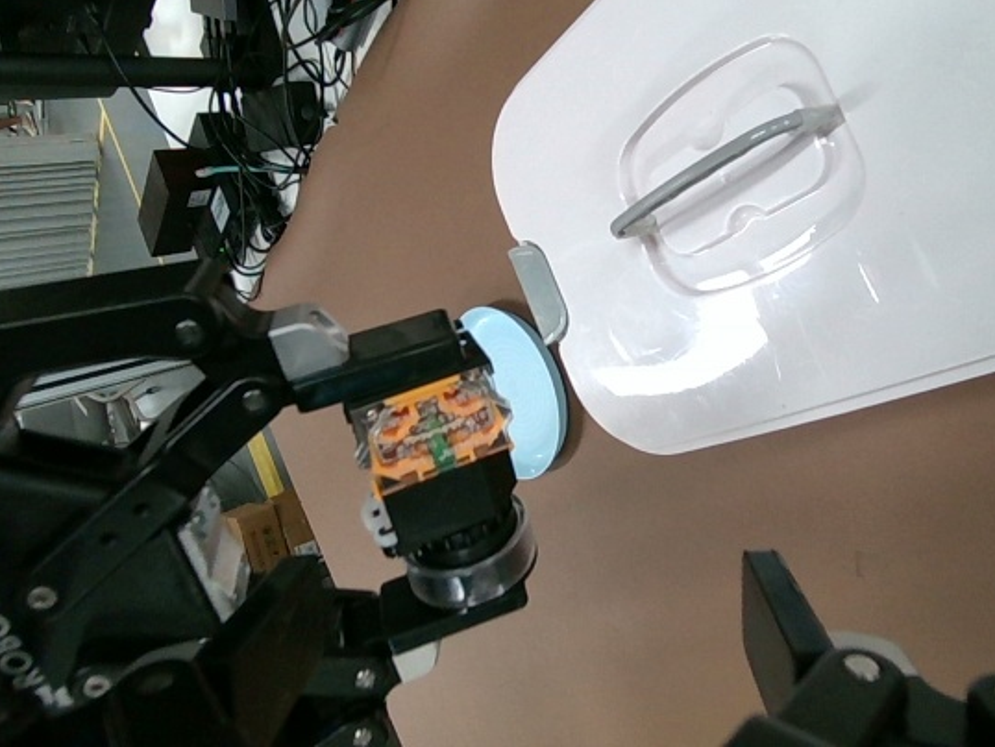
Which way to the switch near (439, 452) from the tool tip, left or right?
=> left
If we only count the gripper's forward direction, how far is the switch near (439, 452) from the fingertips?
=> 3.4 cm
